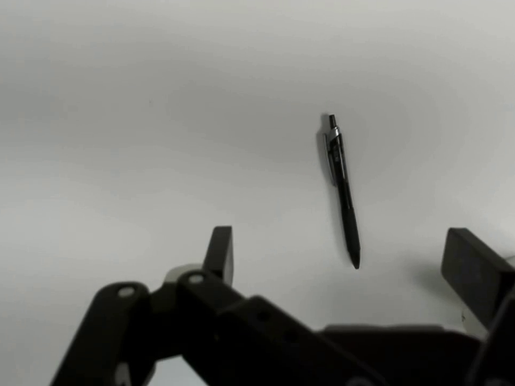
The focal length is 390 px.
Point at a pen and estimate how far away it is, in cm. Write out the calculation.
Location: (341, 183)
Edge pixels: (329, 115), (354, 268)
Size in pixels = √((354 − 329)² + (268 − 115)²) = 155 px
True size ≈ 14.0 cm
Depth = focal length × true size ÷ size in pixels = 390 × 14.0 ÷ 155 = 35.2 cm
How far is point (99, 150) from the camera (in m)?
0.37
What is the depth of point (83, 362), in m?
0.08
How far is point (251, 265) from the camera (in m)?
0.38
